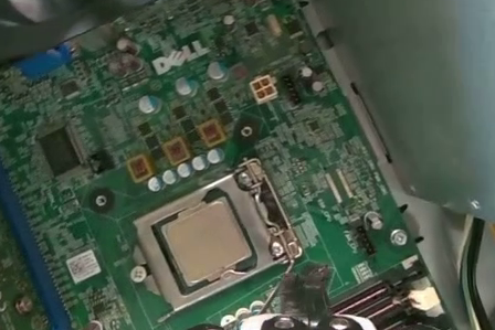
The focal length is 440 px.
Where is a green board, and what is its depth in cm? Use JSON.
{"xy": [304, 135], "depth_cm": 21.1}
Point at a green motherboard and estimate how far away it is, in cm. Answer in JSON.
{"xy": [189, 162], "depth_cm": 20.6}
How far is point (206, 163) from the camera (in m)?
0.201
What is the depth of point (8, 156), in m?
0.205
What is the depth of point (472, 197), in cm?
14.3
